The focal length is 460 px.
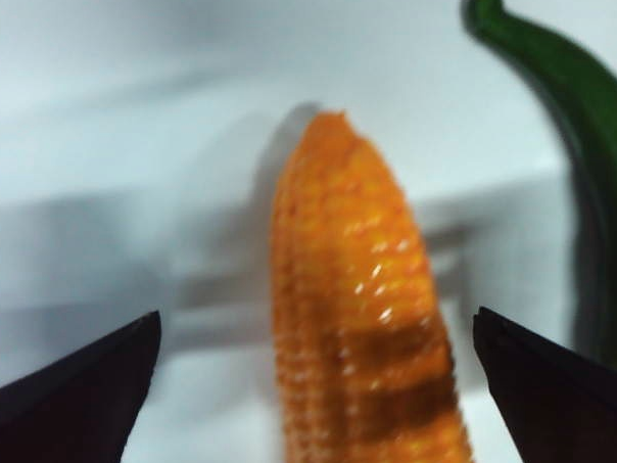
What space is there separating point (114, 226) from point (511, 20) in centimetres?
13.6

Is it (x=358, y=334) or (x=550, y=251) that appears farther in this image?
(x=550, y=251)

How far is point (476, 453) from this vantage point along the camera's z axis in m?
0.16

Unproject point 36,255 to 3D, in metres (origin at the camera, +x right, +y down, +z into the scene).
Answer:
(-0.084, 0.007, 0.146)

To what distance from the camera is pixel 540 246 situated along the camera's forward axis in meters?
0.15

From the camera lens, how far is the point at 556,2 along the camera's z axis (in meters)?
0.15

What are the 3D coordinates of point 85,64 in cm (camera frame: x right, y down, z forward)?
(-6.7, -5.0, 14.2)

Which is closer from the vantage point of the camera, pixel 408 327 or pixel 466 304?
pixel 408 327

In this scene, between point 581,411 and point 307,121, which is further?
point 307,121

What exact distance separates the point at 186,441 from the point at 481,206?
0.12m

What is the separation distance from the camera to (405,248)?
4.43 inches

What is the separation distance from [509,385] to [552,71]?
0.299ft

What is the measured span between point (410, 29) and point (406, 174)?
0.149 ft

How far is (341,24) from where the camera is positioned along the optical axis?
0.476ft

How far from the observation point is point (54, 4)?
0.14m

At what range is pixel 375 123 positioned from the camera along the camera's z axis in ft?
0.49

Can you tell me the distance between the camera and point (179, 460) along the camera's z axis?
155 millimetres
